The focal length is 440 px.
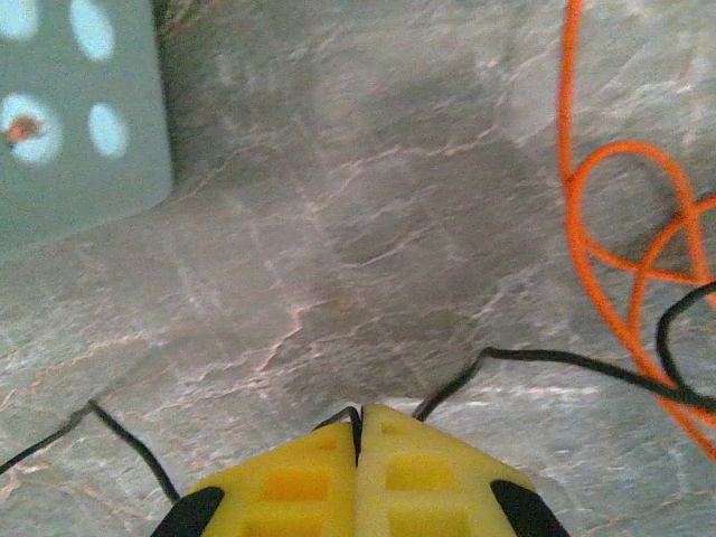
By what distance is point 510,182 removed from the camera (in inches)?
3.36

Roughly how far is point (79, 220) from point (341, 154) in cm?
4.8

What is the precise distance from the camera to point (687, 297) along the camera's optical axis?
87 millimetres

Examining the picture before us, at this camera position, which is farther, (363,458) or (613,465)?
(613,465)

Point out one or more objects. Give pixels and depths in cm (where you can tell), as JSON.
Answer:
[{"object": "black cable", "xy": [537, 358]}, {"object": "tabletop", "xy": [335, 223], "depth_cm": 9.3}]

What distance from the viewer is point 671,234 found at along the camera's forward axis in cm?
8.4

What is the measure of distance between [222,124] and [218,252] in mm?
28

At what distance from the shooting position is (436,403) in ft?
0.34

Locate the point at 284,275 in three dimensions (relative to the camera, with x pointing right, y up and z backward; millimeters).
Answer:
(-15, -1, -98)

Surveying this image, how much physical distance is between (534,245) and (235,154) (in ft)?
0.21

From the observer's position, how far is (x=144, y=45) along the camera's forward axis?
0.08 m

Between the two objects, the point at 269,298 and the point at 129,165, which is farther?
the point at 269,298

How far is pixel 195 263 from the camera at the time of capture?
0.10 meters

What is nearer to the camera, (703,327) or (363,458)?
(363,458)

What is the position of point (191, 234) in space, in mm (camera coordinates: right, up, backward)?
(-36, 8, -99)

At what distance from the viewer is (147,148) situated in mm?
81

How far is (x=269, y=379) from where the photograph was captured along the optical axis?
0.352ft

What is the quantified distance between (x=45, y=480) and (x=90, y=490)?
0.01m
